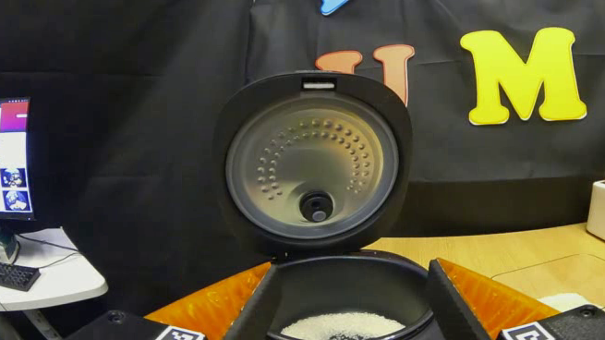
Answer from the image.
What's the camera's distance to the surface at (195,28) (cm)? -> about 83.6 centimeters
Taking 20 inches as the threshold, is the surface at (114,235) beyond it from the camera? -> yes
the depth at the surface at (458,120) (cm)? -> about 65.8 centimeters
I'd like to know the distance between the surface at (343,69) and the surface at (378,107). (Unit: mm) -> about 621 millimeters
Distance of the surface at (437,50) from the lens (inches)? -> about 26.1 inches
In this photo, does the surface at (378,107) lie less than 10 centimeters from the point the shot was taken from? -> no
